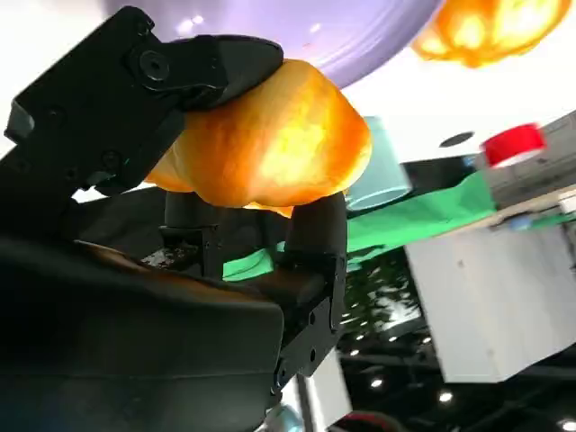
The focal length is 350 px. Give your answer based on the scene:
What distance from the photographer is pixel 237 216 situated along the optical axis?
77.1 cm

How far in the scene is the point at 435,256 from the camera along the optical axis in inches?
99.62

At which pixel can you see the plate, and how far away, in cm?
(297, 31), 24.3 cm

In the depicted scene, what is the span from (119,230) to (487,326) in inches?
96.11

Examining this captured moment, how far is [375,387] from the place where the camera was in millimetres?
4338

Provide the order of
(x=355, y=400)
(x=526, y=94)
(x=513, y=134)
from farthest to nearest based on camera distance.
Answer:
(x=355, y=400)
(x=513, y=134)
(x=526, y=94)

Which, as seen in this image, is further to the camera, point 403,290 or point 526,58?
point 403,290

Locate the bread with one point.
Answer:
[271, 135]

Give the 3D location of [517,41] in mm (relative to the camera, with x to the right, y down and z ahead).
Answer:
(165, -128, 250)

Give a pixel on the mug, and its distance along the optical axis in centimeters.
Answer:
(378, 180), 39.5 centimeters

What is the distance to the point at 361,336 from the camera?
4.46 meters

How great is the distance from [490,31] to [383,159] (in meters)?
0.18

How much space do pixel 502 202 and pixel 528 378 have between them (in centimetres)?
284.1

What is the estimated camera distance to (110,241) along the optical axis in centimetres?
63.5

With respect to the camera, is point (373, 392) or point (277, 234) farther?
point (373, 392)

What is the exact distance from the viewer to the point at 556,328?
2.49 meters

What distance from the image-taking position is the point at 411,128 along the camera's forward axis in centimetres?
48.0

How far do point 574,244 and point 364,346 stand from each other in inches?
106.35

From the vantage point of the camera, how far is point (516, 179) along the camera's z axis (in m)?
1.71

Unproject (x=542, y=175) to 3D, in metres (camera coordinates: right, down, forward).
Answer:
(1.174, -0.205, 1.614)
